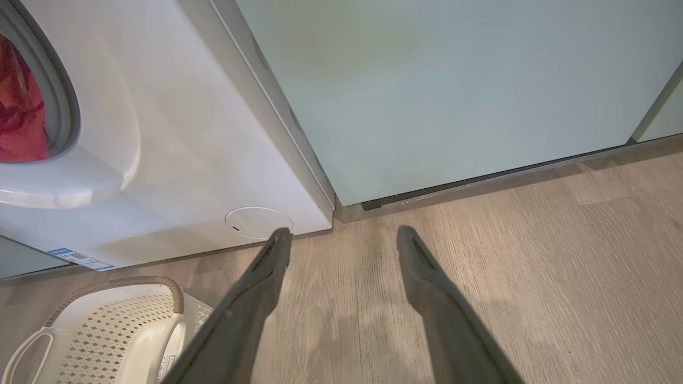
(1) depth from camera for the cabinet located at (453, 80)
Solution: roughly 247 mm
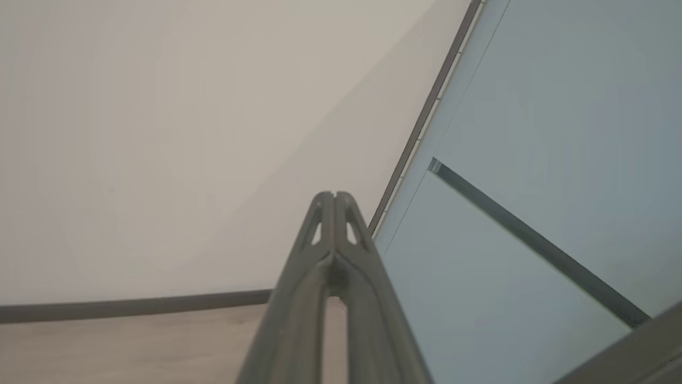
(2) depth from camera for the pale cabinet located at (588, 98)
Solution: roughly 456 mm
